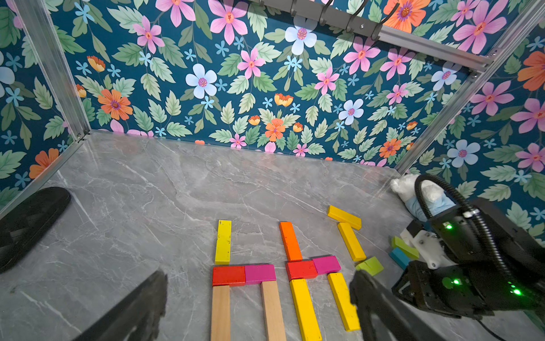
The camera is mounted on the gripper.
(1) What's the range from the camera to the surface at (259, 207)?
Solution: 50.4 cm
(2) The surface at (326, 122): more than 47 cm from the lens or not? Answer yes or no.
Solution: Yes
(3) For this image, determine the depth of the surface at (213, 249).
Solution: 39.6 cm
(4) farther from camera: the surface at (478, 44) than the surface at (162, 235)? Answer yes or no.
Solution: Yes
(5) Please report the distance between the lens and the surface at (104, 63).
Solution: 49.2 cm
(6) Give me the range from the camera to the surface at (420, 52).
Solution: 54.5 cm
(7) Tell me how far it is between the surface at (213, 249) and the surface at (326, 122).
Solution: 52.0 cm
